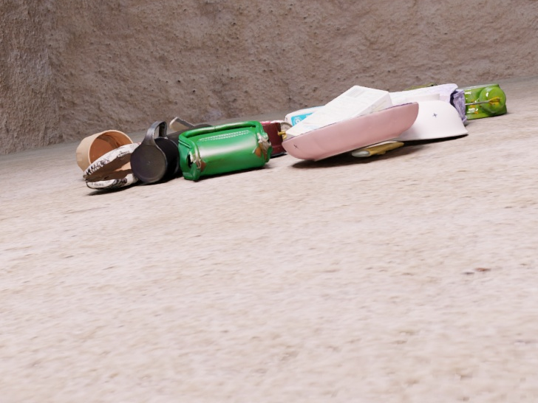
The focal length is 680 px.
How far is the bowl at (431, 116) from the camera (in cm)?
100.8
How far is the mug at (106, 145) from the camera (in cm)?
120.9
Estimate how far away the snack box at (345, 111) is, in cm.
107.8
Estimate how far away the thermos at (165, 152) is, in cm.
109.3
